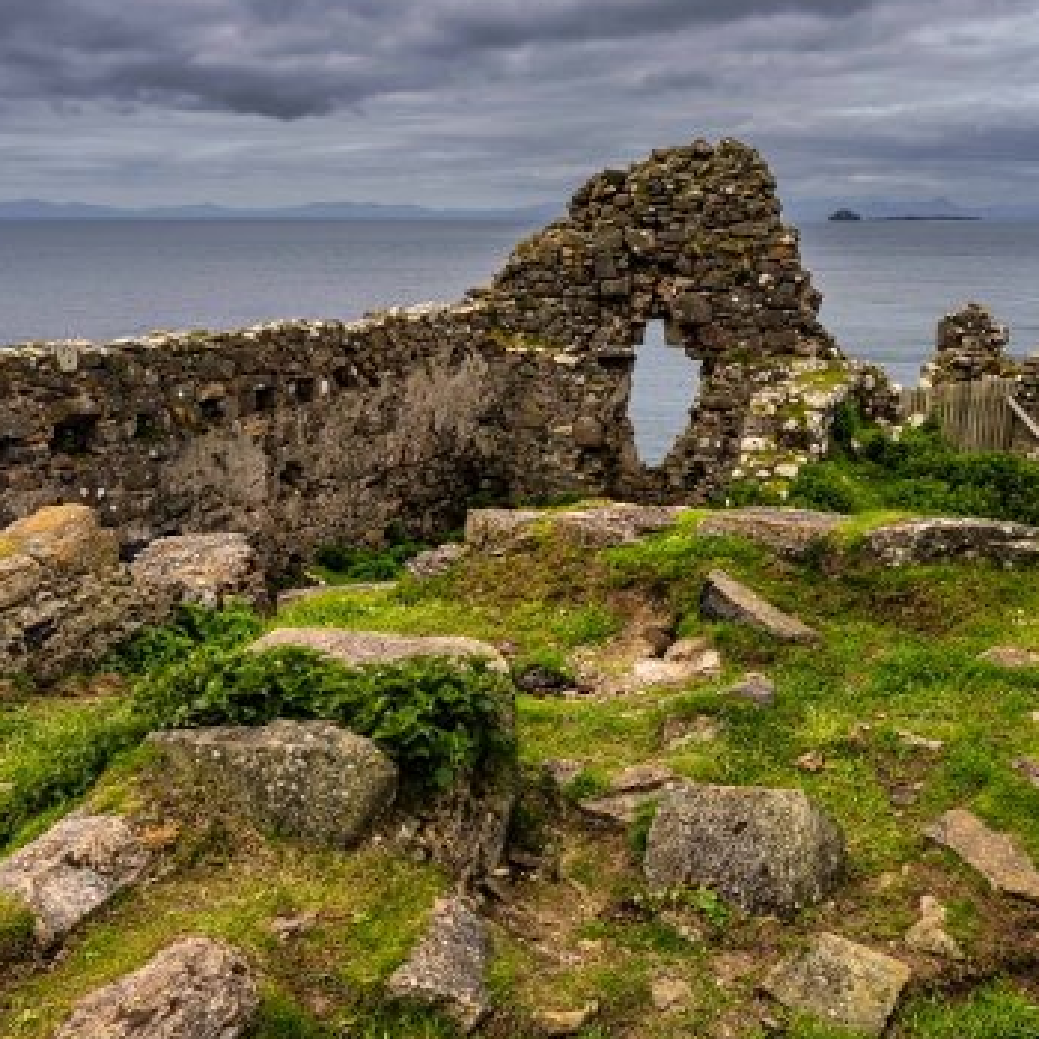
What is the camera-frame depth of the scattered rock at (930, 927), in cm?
682.0
